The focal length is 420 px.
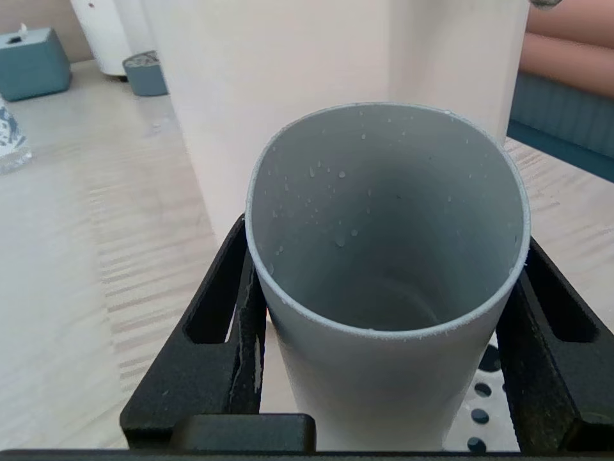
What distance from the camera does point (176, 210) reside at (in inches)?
17.50

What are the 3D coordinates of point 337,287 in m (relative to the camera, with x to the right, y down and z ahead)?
(0.011, 0.021, 0.153)

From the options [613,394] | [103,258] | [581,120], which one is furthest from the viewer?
[581,120]

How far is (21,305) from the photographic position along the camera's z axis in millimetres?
354

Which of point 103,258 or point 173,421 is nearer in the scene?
point 173,421

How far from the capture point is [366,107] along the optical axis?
0.114 m

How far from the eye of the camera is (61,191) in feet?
1.673

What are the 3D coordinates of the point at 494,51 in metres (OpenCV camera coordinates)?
(0.090, -0.086, 0.194)

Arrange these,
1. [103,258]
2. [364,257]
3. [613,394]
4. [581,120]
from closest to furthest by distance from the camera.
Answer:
[613,394] < [364,257] < [103,258] < [581,120]

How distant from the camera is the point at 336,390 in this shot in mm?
92

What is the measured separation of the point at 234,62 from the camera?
178 millimetres

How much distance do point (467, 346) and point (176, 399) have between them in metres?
0.054

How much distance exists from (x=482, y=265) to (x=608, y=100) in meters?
1.052

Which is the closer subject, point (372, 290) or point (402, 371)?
point (402, 371)

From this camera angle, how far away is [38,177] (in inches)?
21.59

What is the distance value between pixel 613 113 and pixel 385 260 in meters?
1.042

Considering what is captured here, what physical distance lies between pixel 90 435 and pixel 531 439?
25.6 cm

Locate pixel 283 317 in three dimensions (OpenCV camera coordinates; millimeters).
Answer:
(-5, 18, 86)

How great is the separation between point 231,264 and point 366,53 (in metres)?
0.110

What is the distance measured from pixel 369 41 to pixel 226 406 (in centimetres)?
14.6

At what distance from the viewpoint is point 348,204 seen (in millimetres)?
134

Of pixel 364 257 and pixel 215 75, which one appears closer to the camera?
pixel 364 257

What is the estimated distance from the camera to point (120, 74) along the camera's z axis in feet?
2.727
